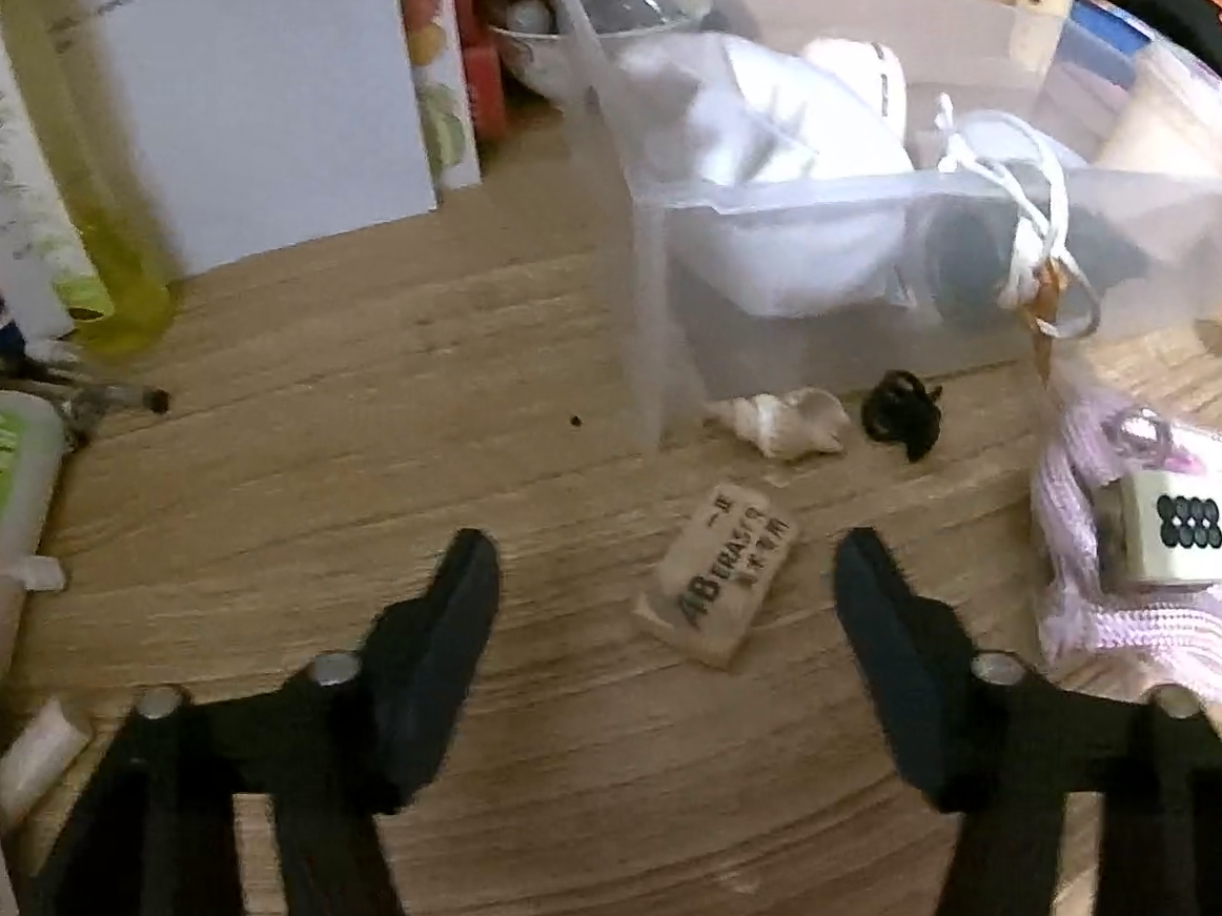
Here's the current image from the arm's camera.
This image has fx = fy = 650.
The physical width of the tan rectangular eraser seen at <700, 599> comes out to 2.3 cm.
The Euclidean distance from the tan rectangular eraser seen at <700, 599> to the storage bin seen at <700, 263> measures 6.9 cm.
